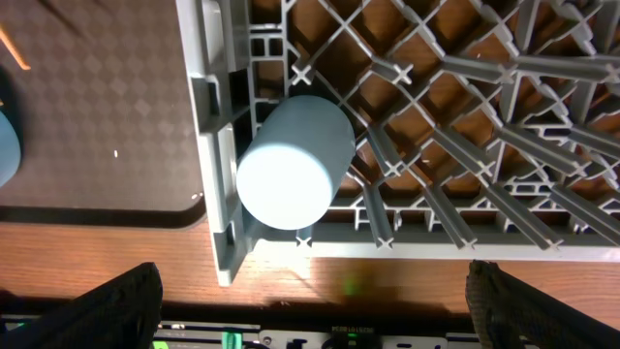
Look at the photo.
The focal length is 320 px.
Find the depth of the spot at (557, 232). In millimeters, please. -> Around 284 mm
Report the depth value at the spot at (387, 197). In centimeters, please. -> Around 29.0 cm
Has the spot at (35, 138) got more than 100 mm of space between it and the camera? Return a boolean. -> True
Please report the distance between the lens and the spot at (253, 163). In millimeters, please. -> Around 175 mm
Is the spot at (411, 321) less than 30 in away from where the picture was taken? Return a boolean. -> True
